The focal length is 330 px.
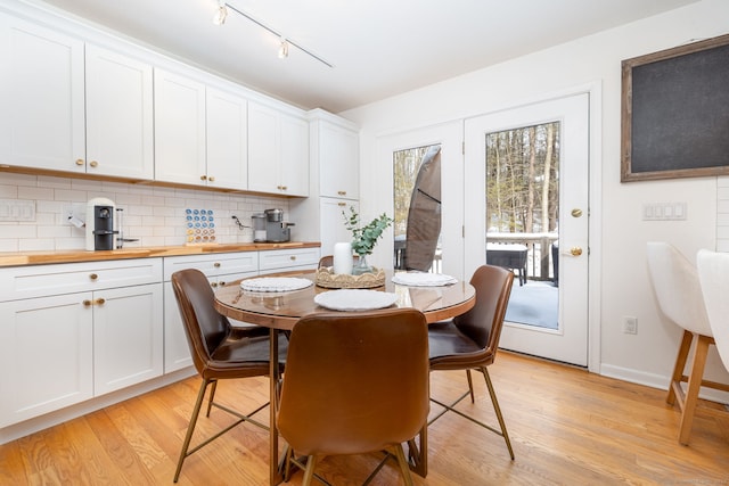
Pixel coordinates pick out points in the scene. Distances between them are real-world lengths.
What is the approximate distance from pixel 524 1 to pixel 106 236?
3.03m

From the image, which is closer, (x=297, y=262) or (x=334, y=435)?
(x=334, y=435)

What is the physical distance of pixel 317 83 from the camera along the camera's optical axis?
3234 mm

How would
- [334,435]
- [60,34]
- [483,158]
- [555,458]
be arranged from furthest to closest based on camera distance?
[483,158]
[60,34]
[555,458]
[334,435]

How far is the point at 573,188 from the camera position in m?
2.54

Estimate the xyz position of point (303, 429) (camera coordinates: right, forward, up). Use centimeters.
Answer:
(-17, 92, -51)

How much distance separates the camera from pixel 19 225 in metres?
2.04

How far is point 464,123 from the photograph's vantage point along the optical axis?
307 cm

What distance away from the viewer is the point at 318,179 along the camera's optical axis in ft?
11.2

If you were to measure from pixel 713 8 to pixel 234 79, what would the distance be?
11.6 ft

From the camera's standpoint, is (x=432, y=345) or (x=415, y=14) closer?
(x=432, y=345)

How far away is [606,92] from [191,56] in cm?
318

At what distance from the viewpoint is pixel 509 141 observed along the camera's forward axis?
283cm

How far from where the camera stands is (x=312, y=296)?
4.58ft

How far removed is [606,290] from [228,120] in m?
3.23

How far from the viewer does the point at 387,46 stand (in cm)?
260

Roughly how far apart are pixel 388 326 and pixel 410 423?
1.11ft

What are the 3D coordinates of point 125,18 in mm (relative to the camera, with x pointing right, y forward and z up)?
(-1586, 2223, 1491)

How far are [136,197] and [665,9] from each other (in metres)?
3.88

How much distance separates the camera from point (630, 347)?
2350 mm

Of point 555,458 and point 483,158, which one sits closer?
point 555,458

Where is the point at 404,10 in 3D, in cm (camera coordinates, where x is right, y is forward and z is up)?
(26, 217, 151)

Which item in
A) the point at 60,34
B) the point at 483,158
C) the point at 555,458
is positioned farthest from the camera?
the point at 483,158
